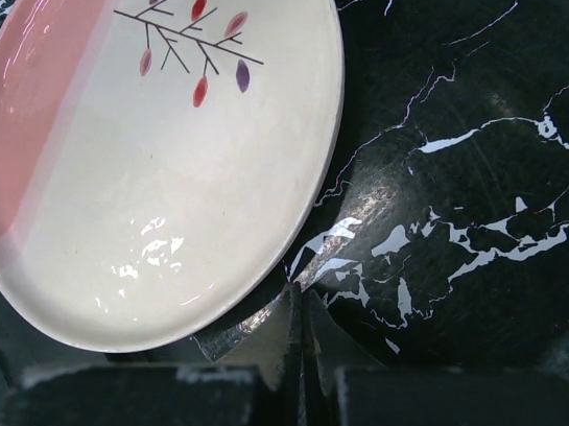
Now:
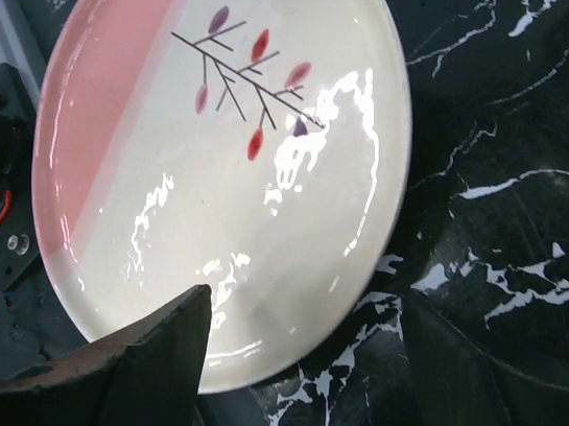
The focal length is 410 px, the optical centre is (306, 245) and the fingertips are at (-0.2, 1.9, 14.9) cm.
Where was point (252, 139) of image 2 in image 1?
[196, 88]
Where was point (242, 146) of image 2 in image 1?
[188, 96]
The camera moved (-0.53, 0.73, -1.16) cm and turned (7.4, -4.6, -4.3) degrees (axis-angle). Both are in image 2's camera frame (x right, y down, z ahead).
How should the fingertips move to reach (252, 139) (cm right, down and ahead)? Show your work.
In image 1: (196, 88)
Lens distortion: small
With the camera's turn undone = (196, 88) rotated by (-7.4, 4.6, 4.3) degrees = (244, 142)
Disparity in x = 244 − 252 = -8 px, too small to triangulate
Depth ≈ 17.0 cm
Right of the camera = (x − centre x) × depth ÷ focal length = (252 − 306) × 17.0 ÷ 410 = -2.2 cm
Down from the camera = (y − centre y) × depth ÷ focal length = (139 − 245) × 17.0 ÷ 410 = -4.4 cm
Offset = (right, down, depth) − fingertips = (-2.2, -4.4, 17.0) − (-0.2, 1.9, 14.9) = (-2.0, -6.3, 2.1) cm
Is that point where the fingertips would close? no
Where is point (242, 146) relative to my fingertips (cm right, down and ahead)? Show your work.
In image 1: (188, 96)
Lens distortion: small
With the camera's turn undone = (188, 96) rotated by (-7.4, 4.6, 4.3) degrees = (236, 149)
Disparity in x = 236 − 242 = -6 px, too small to triangulate
Depth ≈ 17.2 cm
Right of the camera = (x − centre x) × depth ÷ focal length = (242 − 306) × 17.2 ÷ 410 = -2.7 cm
Down from the camera = (y − centre y) × depth ÷ focal length = (146 − 245) × 17.2 ÷ 410 = -4.2 cm
Offset = (right, down, depth) − fingertips = (-2.7, -4.2, 17.2) − (-0.2, 1.9, 14.9) = (-2.5, -6.1, 2.3) cm
Is that point where the fingertips would close? no
